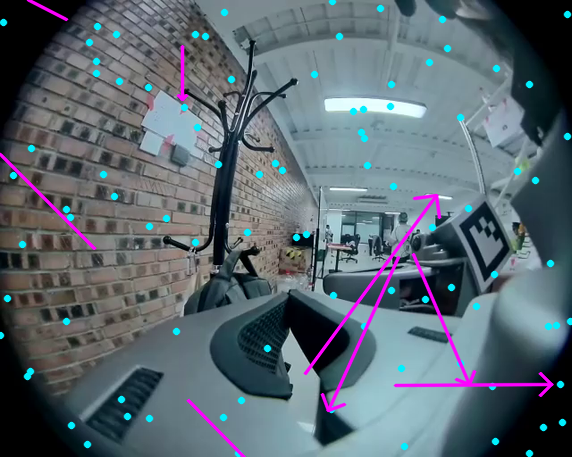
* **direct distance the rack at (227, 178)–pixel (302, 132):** 7.9ft
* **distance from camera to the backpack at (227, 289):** 0.8ft
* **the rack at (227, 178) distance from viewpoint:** 1.1ft
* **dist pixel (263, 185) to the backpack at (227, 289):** 4.0ft
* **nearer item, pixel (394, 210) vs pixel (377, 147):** pixel (377, 147)
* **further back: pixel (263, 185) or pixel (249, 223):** pixel (263, 185)
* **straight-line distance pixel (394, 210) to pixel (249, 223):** 14.4ft
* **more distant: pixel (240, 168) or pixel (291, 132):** pixel (291, 132)
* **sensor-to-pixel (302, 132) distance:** 6.9ft
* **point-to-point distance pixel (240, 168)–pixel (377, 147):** 9.3ft
